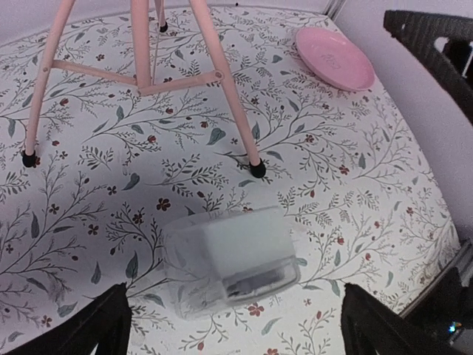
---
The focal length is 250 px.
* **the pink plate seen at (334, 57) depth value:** 50 centimetres
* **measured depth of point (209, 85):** 39 centimetres
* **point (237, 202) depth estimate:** 32 centimetres
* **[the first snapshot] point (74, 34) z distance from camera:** 38 centimetres
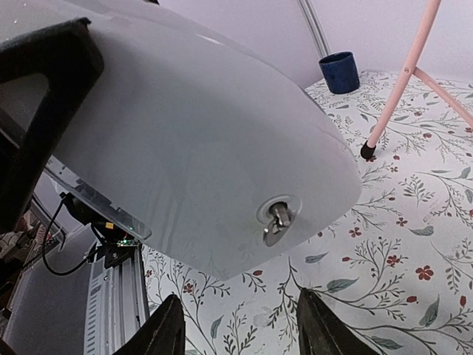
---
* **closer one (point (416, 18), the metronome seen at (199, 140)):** the metronome seen at (199, 140)
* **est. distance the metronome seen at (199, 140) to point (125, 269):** 40 centimetres
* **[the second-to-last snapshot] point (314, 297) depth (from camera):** 29 centimetres
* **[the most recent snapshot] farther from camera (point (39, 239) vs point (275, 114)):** point (39, 239)
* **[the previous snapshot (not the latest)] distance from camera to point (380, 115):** 46 centimetres
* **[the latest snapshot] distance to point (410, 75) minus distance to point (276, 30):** -47 centimetres
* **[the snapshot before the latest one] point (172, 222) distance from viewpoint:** 29 centimetres
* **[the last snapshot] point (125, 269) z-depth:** 39 centimetres
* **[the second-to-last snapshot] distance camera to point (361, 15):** 55 centimetres
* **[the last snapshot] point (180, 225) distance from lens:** 10 centimetres
